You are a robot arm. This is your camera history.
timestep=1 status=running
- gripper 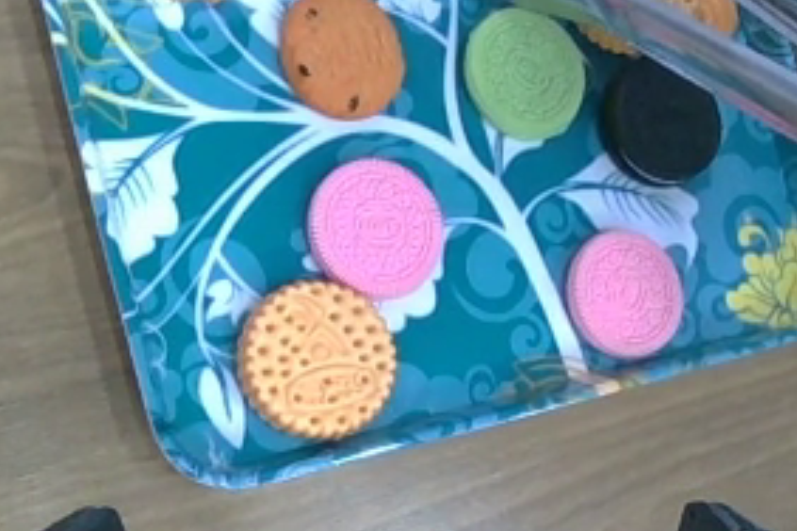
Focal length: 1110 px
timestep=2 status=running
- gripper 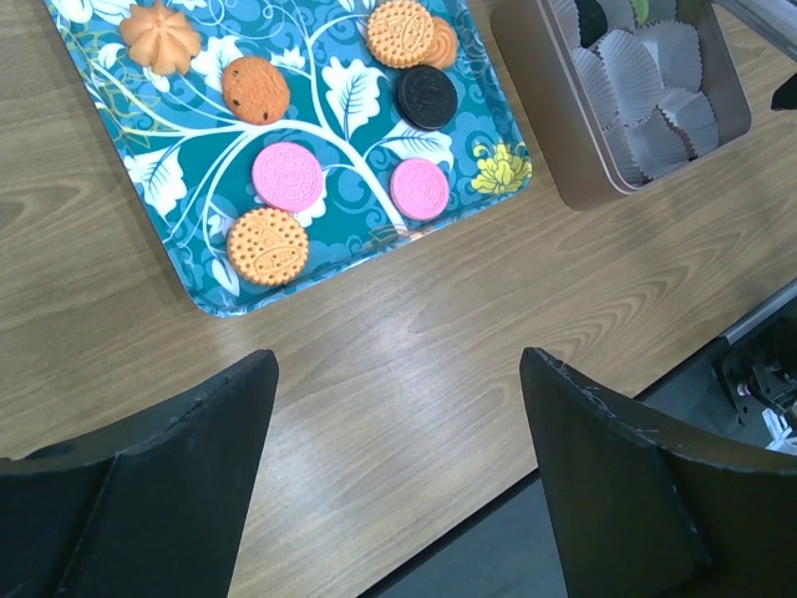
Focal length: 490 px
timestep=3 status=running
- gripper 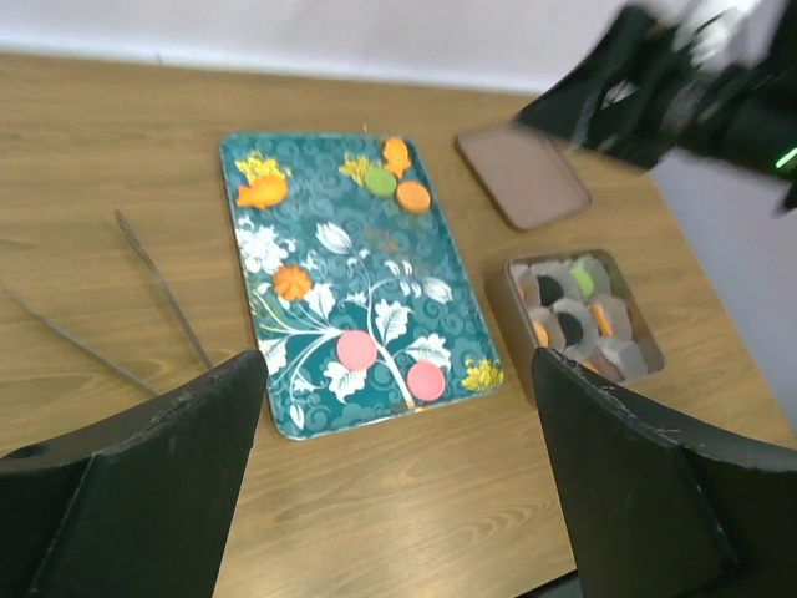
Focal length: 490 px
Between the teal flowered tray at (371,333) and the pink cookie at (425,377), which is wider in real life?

The teal flowered tray.

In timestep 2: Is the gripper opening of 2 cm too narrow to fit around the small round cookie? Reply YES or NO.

YES.

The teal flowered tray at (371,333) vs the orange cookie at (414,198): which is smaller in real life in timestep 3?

The orange cookie.

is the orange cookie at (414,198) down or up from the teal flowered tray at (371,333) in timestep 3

Up.

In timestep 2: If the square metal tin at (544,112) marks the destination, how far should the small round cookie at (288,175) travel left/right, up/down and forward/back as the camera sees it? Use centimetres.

18.4 cm to the right, 6.9 cm up, 7.5 cm forward.

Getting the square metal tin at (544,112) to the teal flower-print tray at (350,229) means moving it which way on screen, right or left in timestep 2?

Left.

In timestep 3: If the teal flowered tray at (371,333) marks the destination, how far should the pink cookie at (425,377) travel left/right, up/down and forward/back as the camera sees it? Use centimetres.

5.9 cm to the left, 4.7 cm up, 0.6 cm forward.

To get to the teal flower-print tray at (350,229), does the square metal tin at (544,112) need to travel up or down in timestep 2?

Down.

